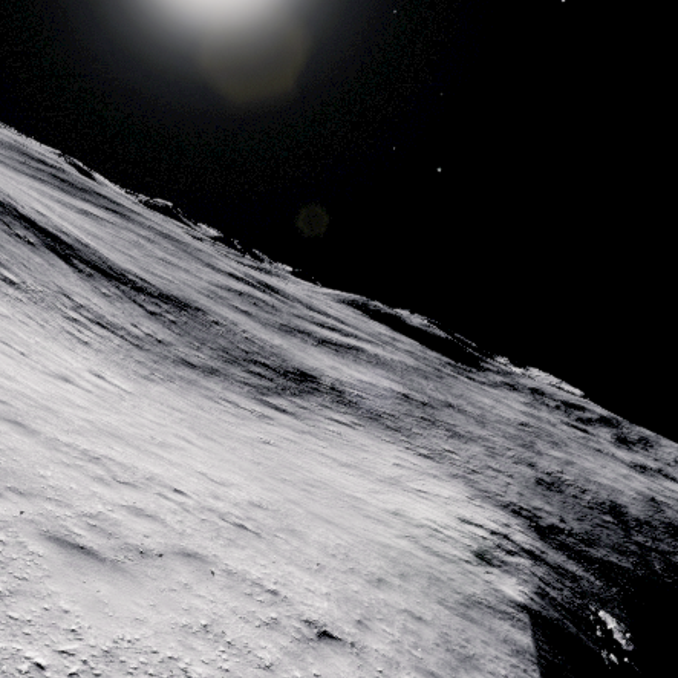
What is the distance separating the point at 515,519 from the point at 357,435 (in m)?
11.0

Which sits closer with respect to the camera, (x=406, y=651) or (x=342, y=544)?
(x=406, y=651)

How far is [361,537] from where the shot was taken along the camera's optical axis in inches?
542

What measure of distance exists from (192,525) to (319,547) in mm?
3597

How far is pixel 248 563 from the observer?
8.21 metres

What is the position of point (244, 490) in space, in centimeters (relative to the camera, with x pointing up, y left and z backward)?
(-369, 234, -1248)

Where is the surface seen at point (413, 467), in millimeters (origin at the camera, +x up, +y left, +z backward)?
(-8052, -4755, -32020)

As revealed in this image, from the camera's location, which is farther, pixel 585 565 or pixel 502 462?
pixel 502 462

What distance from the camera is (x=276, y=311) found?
79647mm

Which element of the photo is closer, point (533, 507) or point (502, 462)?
point (533, 507)

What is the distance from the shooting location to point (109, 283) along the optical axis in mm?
37570

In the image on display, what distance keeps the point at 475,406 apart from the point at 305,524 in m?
65.8

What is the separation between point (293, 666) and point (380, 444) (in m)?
28.1

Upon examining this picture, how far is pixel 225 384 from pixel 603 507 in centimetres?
3897

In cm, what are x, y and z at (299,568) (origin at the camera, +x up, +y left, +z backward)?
(-409, 72, -924)

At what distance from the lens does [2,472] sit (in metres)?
6.71

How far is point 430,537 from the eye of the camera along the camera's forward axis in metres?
18.3

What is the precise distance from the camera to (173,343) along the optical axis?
110 ft

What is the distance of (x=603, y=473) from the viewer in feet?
209

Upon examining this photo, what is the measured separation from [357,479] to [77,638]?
18.7 metres

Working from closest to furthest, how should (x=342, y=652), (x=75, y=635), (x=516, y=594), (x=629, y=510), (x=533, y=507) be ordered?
(x=75, y=635)
(x=342, y=652)
(x=516, y=594)
(x=533, y=507)
(x=629, y=510)

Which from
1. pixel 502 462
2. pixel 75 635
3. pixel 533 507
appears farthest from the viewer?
pixel 502 462

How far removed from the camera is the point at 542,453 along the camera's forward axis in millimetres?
59539
